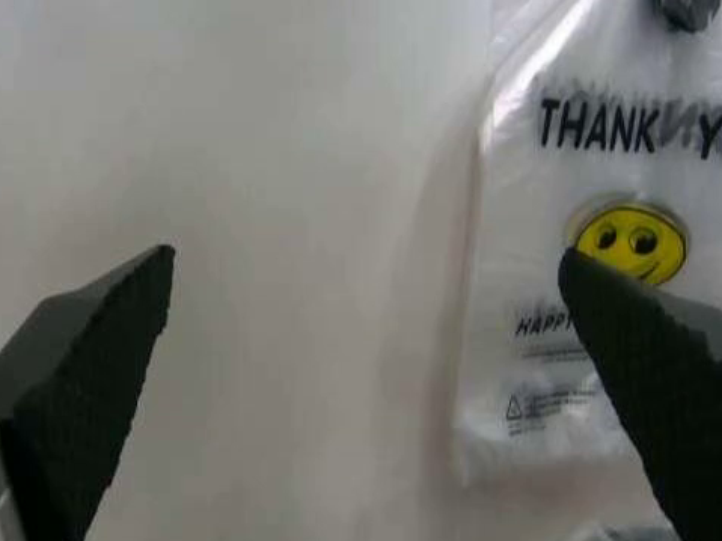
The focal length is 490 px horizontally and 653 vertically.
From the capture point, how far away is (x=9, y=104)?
0.399m

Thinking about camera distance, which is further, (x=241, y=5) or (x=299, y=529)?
(x=299, y=529)

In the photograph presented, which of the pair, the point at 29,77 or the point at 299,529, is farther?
the point at 299,529

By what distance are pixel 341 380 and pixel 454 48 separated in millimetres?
264

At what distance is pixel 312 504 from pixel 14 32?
449 millimetres

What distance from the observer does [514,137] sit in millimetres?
409

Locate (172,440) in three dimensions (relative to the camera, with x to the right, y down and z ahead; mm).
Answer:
(-199, 135, 505)

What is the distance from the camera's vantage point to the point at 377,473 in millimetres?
548

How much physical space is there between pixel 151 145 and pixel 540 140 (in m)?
0.337

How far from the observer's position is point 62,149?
415mm

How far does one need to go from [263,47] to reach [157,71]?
93 millimetres

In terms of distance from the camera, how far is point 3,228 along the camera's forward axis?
1.395ft

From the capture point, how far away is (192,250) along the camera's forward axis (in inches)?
17.87

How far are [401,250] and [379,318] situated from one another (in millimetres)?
57

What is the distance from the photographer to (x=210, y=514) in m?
0.535

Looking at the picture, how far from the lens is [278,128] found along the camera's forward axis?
0.435 m

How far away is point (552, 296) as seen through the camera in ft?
1.547

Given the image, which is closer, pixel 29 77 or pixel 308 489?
pixel 29 77

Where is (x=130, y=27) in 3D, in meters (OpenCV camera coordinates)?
(-0.195, -0.154, 0.397)

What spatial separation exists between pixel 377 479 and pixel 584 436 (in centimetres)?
21.5

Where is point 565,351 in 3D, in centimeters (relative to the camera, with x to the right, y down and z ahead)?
(19.9, 5.9, 49.4)
